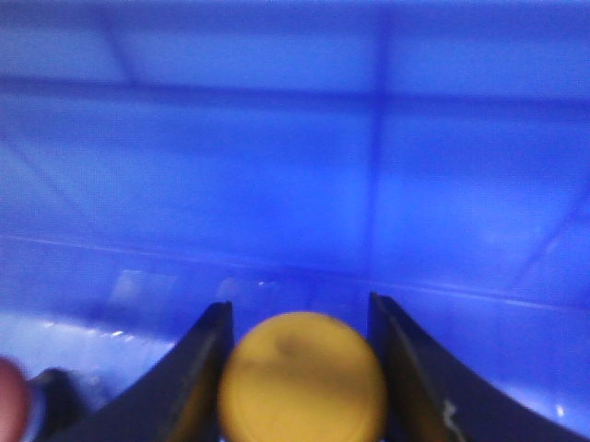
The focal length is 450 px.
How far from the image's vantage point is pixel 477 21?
9.1 centimetres

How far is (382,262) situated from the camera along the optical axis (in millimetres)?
188

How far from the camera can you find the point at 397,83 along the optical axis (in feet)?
0.35

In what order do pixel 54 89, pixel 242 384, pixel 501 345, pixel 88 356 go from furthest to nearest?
pixel 88 356
pixel 501 345
pixel 54 89
pixel 242 384

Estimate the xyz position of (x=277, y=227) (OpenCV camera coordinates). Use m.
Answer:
(-0.009, 0.007, 0.180)

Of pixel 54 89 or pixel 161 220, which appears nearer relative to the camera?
pixel 54 89

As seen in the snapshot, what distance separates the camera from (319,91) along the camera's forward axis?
11.3 cm

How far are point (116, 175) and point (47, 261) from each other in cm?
10.4

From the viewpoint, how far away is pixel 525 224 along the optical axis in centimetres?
14.4

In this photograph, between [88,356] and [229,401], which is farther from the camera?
[88,356]

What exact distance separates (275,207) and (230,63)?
2.58 inches

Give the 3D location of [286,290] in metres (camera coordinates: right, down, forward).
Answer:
(-0.006, 0.038, 0.215)

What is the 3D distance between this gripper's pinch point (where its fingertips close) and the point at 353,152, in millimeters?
53

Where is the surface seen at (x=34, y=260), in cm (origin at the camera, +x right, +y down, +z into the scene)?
(-14.1, 2.6, 24.2)

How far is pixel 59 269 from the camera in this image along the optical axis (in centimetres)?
23.8

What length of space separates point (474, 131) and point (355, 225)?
62mm

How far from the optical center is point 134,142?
0.15 m

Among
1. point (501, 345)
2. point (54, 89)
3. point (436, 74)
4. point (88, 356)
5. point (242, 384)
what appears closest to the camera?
point (242, 384)

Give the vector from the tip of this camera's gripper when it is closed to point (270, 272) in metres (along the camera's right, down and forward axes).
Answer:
(-0.015, -0.002, 0.103)

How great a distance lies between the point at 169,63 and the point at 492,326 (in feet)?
0.54

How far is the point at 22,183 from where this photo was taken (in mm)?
192

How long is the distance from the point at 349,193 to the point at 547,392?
117 millimetres

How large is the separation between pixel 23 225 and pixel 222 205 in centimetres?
12.6

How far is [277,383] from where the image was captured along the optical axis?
79mm

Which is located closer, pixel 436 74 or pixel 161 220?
pixel 436 74

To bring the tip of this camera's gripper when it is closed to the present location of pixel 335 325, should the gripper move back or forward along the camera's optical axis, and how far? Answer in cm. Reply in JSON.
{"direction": "back", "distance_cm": 3.1}

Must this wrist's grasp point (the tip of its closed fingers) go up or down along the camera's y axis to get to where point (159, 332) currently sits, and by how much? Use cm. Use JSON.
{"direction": "down", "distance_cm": 2.6}
